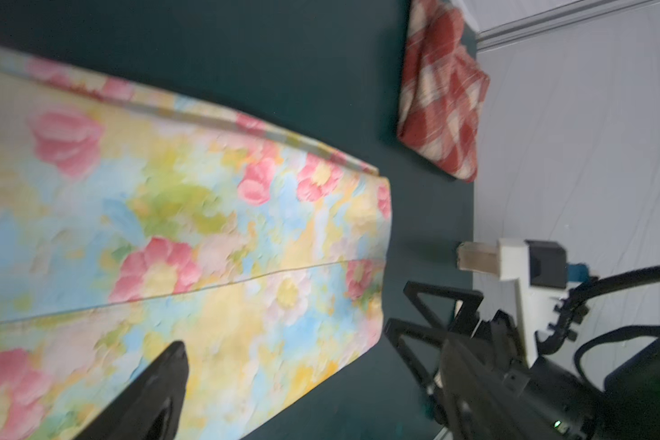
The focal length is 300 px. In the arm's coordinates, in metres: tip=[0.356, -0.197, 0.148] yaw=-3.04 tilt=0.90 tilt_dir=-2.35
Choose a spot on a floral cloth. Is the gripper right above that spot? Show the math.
Floral cloth: pixel (105, 217)
Spot straight below the gripper: (165, 289)
Offset right in the image ≈ -0.032 m
Offset up in the image ≈ 0.041 m
Image right, in the arm's axes = (cos(yaw), sin(yaw)) = (cos(-3.04), sin(-3.04)) = (-0.995, -0.101)
Image up, in the arm's axes = (-sin(yaw), cos(yaw)) = (0.101, -0.995)
Move = offset right × image right + offset up × image up = -0.032 × (-0.995, -0.101) + 0.041 × (0.101, -0.995) = (0.036, -0.038) m
Goal = tip + move = (0.356, -0.197) + (0.036, -0.038) = (0.392, -0.235) m
Length of the move = √(0.036² + (-0.038)²) = 0.052 m
Lined up (within 0.02 m)? 0.052 ≥ 0.02, so no
